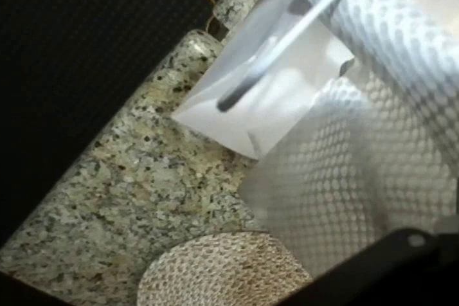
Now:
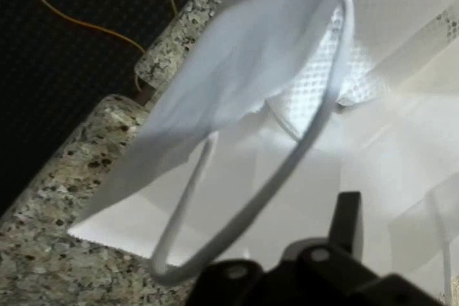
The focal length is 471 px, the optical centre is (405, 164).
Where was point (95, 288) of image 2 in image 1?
[171, 199]
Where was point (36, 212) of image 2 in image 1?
[129, 128]
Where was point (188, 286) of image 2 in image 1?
[246, 206]
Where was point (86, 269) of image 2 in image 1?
[165, 182]
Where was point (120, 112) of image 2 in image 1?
[201, 45]
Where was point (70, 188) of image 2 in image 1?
[157, 109]
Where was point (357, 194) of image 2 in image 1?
moved
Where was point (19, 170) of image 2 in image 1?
[102, 107]
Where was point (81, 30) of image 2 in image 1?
out of view
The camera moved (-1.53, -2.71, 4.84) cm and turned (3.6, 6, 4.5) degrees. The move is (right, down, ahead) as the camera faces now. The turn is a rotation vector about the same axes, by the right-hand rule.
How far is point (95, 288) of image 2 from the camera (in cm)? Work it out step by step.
Match in image 1: (171, 199)
Lens distortion: small
Without the rotation = (171, 199) rotated by (-3.6, -6, -4.5) degrees = (109, 254)
Disparity in y = 254 − 288 = -34 px
Pixels from centre = 254 − 164 = 90 px
Depth = (focal length × move down − pixels from centre × move ahead) / disparity = (471 × (-2.71) − 90 × 4.84) / (-34) = (-1276.41 − 435.6) / (-34) = -1712.01 / (-34) = 50.4 cm
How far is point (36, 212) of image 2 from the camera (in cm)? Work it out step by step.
Match in image 1: (129, 128)
Lens distortion: small
Without the rotation = (129, 128) rotated by (-3.6, -6, -4.5) degrees = (58, 181)
Disparity in y = 181 − 212 = -31 px
Pixels from centre = 181 − 164 = 17 px
Depth = (focal length × move down − pixels from centre × move ahead) / disparity = (471 × (-2.71) − 17 × 4.84) / (-31) = (-1276.41 − 82.28) / (-31) = -1358.69 / (-31) = 43.8 cm
